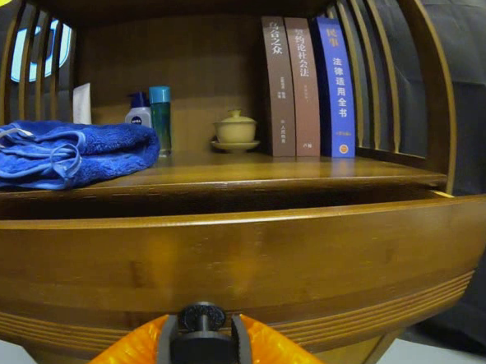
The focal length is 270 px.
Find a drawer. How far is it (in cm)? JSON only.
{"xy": [201, 261], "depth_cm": 13.5}
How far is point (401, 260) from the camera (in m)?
0.141
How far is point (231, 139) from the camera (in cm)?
43.5
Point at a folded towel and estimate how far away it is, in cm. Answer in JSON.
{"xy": [62, 155], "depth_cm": 21.7}
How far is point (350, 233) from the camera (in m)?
0.134
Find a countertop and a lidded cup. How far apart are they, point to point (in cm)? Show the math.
Countertop: at (251, 175), depth ≈ 22.3 cm
Lidded cup: at (235, 128), depth ≈ 42.7 cm
Difference across the image ≈ 11.8 cm
Depth difference = 42.7 - 22.3 = 20.4 cm
Distance = √(difference across the image² + depth difference²) = √(11.8² + 20.4²) = 23.6 cm
